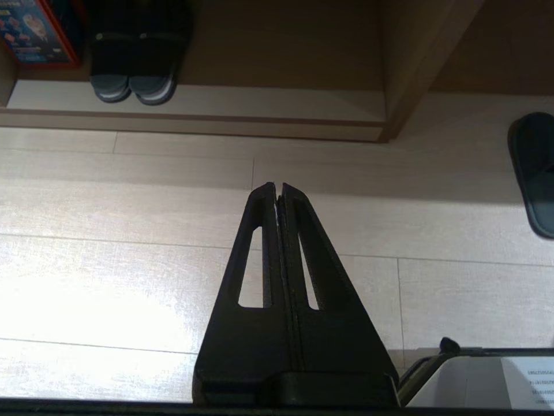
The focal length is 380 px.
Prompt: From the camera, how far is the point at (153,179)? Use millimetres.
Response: I'd say 772 millimetres.

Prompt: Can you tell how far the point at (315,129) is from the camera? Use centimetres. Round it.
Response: Roughly 78 centimetres from the viewpoint.

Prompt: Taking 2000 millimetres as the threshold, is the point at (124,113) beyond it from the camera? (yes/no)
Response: No

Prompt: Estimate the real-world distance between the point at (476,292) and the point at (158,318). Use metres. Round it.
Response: Close to 0.59 metres.

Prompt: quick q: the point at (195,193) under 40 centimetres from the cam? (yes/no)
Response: No

